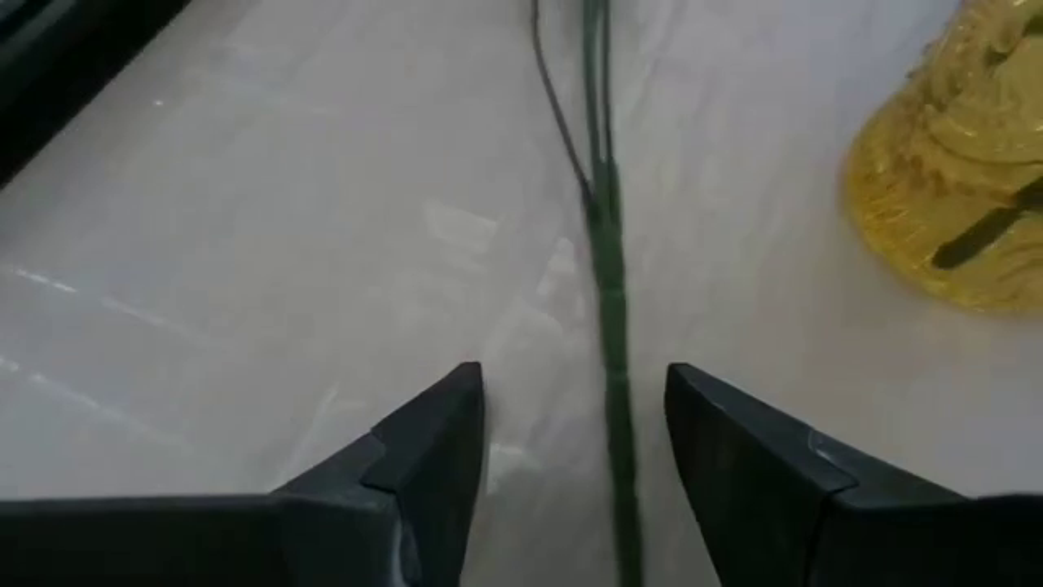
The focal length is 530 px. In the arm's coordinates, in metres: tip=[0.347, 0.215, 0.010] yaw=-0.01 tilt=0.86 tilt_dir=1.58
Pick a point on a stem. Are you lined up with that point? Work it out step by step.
Stem: at (608, 294)
Spot straight below the gripper: (574, 398)
Offset right in the picture ≈ 0.010 m
Offset up in the picture ≈ 0.024 m
Picture right, in the arm's axes = (cos(yaw), sin(yaw)) = (cos(-0.01), sin(-0.01)) = (1.000, -0.010)
Picture up, in the arm's axes = (-sin(yaw), cos(yaw)) = (0.010, 1.000)
Move = offset right · picture right + offset up · picture up = 0.010 · (1.000, -0.010) + 0.024 · (0.010, 1.000) = (0.010, 0.024) m
New position = tip + move = (0.347, 0.215) + (0.010, 0.024) = (0.357, 0.239) m
Distance to move = √(0.010² + 0.024²) = 0.026 m
Lined up (within 0.02 m)? 0.026 ≥ 0.02, so no
